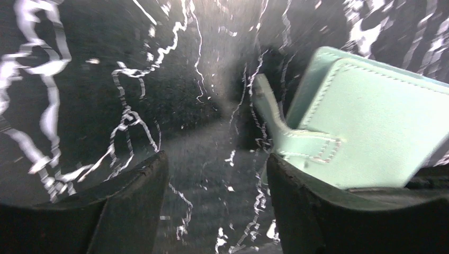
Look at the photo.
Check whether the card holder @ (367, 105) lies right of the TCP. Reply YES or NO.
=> YES
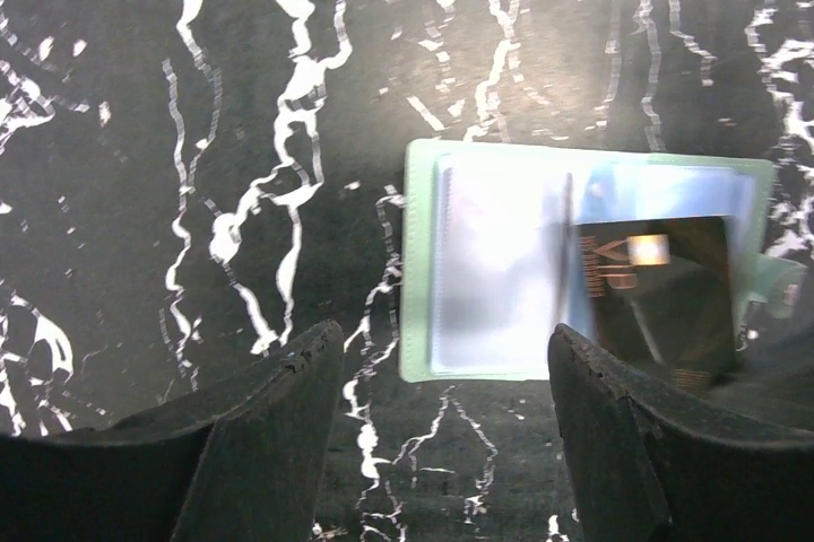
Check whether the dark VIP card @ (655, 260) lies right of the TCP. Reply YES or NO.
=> YES
